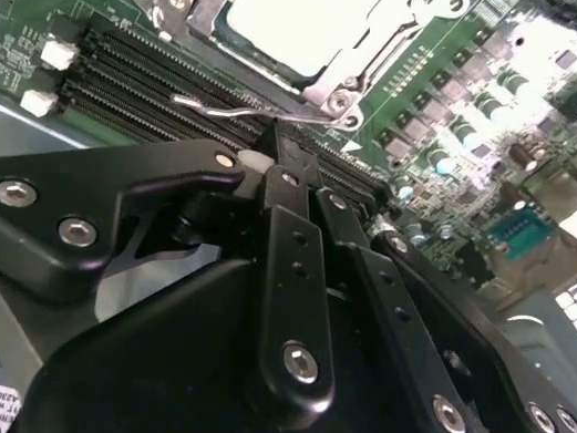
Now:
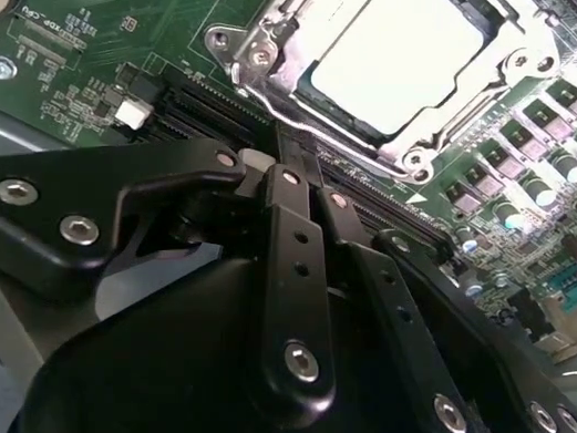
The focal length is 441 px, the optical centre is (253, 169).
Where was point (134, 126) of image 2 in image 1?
[60, 68]
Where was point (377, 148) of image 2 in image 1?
[300, 92]
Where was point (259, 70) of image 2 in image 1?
[177, 13]
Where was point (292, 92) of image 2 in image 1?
[211, 34]
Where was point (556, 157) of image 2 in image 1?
[482, 101]
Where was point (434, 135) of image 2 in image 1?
[357, 78]
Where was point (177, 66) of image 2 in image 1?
[103, 14]
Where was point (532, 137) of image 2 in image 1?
[451, 78]
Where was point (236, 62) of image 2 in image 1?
[156, 6]
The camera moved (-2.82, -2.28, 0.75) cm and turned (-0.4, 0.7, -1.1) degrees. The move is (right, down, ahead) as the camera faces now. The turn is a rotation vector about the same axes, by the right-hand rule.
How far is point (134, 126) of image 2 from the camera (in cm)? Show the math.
Same point in image 1: (60, 68)
Lens distortion: small
Corrected for the turn = (60, 68) rotated by (0.4, -0.7, 1.1) degrees = (55, 60)
Shift in x = 55 - 134 = -79 px
Pixels from centre = 55 - 253 = -198 px
Depth = (focal length · move right - pixels from centre · move ahead) / shift = (441 · (-2.82) - (-198) · 0.75) / (-79) = (-1243.62 - (-148.5)) / (-79) = -1095.12 / (-79) = 13.9 cm
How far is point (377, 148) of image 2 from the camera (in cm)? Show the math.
Same point in image 1: (300, 92)
Lens distortion: small
Corrected for the turn = (300, 92) rotated by (0.4, -0.7, 1.1) degrees = (296, 90)
Shift in x = 296 - 377 = -81 px
Pixels from centre = 296 - 253 = 43 px
Depth = (focal length · move right - pixels from centre · move ahead) / shift = (441 · (-2.82) - 43 · 0.75) / (-81) = (-1243.62 - 32.25) / (-81) = -1275.87 / (-81) = 15.8 cm
